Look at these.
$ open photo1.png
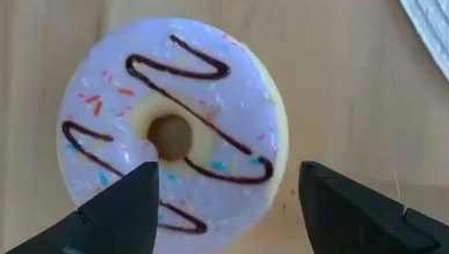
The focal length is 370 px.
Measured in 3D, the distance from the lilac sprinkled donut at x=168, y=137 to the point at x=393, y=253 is 3.1 inches.
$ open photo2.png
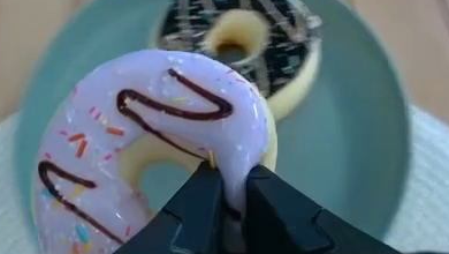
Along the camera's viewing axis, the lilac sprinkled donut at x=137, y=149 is 4.0 inches out.
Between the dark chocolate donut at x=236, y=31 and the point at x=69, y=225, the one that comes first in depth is the point at x=69, y=225.
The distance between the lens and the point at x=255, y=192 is 3.5 inches.
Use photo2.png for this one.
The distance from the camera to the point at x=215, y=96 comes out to 3.9 inches.
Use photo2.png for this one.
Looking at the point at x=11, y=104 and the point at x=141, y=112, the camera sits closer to the point at x=141, y=112.
